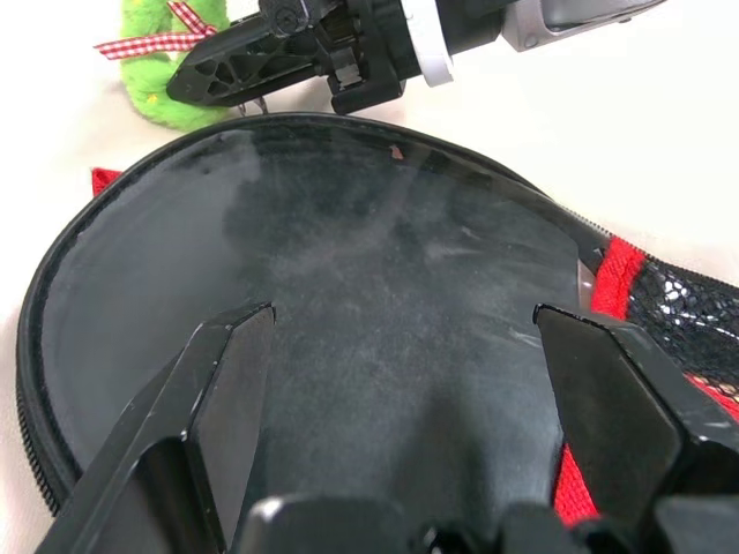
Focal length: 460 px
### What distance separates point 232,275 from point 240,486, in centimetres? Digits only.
8.9

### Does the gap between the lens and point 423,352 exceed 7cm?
yep

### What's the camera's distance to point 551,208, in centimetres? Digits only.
19.3

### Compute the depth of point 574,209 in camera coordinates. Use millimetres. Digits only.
214

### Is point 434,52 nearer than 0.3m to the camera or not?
yep

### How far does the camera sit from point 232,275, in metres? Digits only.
0.151

